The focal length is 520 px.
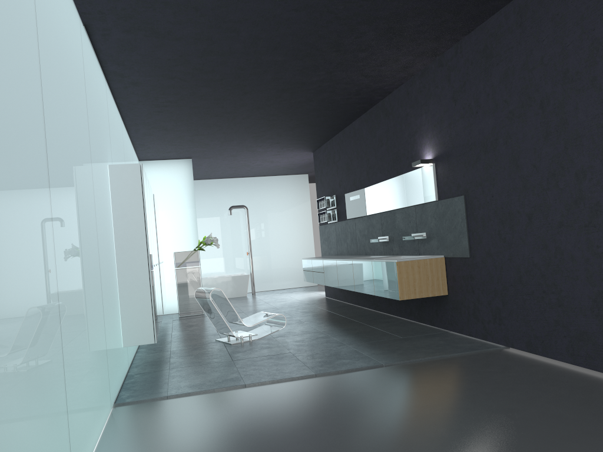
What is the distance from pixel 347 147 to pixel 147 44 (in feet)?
19.1

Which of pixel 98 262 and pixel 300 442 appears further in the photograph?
pixel 98 262

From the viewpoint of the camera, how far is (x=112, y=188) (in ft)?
20.7

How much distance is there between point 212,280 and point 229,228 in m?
2.10

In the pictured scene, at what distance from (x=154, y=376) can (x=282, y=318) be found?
2688 mm

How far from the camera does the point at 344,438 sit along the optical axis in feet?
12.4

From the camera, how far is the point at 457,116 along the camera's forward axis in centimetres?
676

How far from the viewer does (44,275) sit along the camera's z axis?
291cm

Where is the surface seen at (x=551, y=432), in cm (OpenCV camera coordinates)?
(170, 133, 355)

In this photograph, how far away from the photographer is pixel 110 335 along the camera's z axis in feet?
17.4

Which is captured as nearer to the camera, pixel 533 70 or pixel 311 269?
pixel 533 70

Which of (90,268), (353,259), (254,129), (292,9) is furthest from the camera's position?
(254,129)

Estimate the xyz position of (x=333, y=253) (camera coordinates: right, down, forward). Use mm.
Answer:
(759, 385, 12573)

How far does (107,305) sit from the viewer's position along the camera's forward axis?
529cm

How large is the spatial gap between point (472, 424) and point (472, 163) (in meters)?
3.63

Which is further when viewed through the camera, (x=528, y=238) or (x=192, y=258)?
(x=192, y=258)

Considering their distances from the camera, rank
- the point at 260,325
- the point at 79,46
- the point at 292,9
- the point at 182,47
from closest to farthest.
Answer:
the point at 79,46 → the point at 292,9 → the point at 182,47 → the point at 260,325

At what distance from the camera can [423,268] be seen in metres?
7.27

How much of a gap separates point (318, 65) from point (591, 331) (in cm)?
457

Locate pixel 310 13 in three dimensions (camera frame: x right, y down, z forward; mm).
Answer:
(88, -2323, 5408)

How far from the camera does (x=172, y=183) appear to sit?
12805 millimetres

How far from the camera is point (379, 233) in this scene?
9.60 metres

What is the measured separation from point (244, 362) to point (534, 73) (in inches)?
182
